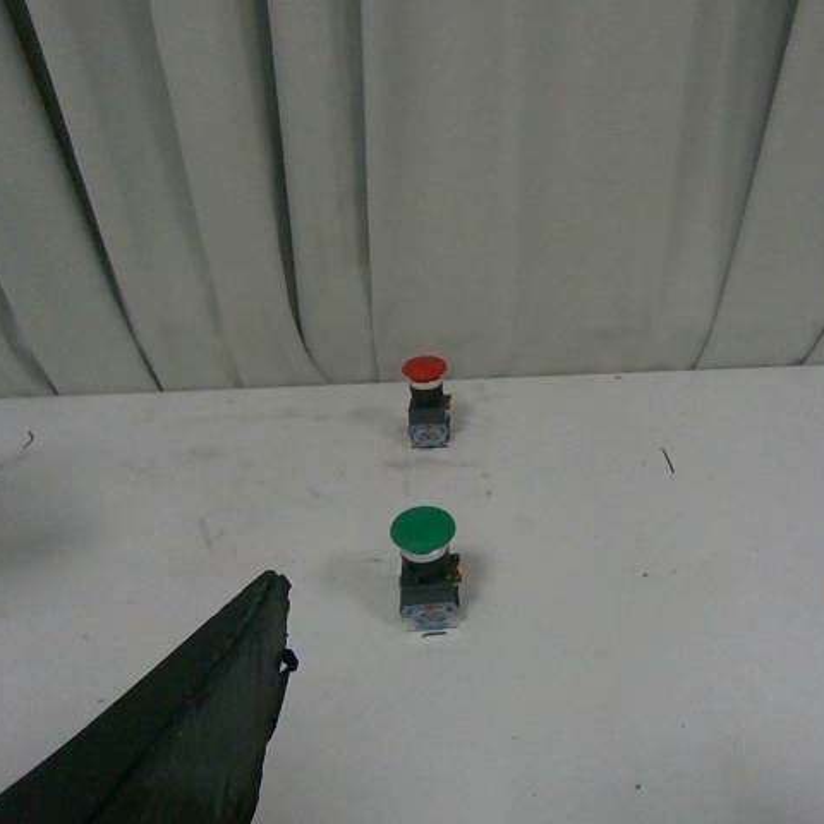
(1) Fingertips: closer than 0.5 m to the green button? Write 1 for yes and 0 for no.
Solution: 1
